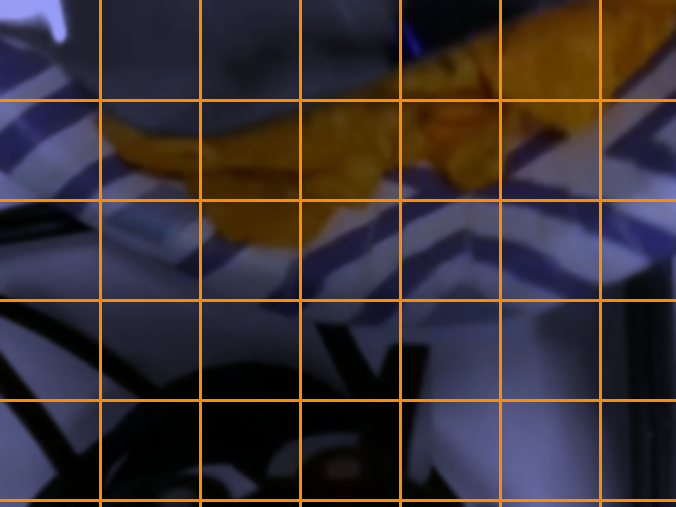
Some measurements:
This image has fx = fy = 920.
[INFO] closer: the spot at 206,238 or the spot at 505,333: spot at 206,238
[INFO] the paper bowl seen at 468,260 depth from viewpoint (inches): 5.5
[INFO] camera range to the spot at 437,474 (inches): 7.1
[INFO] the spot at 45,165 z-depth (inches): 5.5
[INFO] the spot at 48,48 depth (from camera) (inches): 5.4
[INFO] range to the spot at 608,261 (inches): 5.2
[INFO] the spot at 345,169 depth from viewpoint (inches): 5.7
